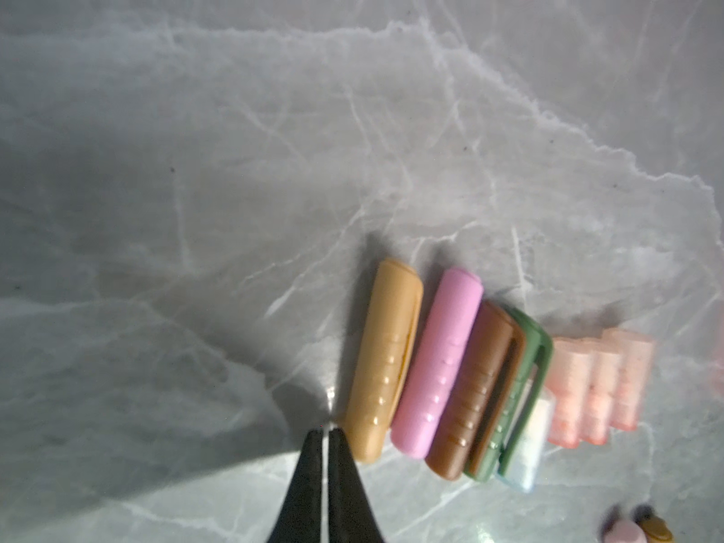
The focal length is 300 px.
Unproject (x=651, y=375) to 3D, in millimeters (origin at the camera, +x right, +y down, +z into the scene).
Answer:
(135, 46, 160)

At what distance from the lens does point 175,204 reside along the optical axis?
72mm

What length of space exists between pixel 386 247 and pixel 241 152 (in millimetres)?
48

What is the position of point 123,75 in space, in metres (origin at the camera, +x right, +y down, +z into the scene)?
(-0.054, -0.041, 0.063)

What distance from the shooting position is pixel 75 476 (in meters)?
0.07

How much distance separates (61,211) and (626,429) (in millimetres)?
204

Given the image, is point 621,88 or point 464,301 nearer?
point 464,301

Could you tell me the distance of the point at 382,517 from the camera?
6.3 centimetres

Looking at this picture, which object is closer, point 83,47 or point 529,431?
point 83,47

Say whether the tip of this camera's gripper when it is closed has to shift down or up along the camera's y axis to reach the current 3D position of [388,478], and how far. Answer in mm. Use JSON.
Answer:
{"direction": "down", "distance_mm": 20}

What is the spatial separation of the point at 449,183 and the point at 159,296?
90mm

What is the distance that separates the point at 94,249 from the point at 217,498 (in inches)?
3.10

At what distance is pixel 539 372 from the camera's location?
108 mm

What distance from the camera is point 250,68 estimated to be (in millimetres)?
72

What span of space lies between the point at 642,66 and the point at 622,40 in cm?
1.3

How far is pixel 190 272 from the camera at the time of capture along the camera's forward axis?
0.249 ft

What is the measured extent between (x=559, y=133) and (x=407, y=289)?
7.5 centimetres

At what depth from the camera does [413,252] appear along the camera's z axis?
0.325 feet

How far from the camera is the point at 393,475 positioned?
0.11 m

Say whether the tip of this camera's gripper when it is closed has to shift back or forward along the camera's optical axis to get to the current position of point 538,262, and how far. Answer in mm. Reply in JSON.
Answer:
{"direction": "forward", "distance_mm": 27}

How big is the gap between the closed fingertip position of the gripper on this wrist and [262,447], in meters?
0.02

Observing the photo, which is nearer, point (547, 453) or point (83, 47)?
point (83, 47)

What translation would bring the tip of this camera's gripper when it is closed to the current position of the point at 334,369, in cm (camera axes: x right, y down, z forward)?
(0.2, -2.2, 0.4)

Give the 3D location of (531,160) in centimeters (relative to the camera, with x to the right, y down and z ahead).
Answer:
(5.5, -3.5, 10.9)

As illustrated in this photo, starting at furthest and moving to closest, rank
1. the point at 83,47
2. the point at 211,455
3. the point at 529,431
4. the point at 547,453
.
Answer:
the point at 547,453 > the point at 529,431 > the point at 211,455 > the point at 83,47

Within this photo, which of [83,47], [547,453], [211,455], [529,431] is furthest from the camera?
[547,453]

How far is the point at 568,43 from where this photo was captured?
0.345 feet
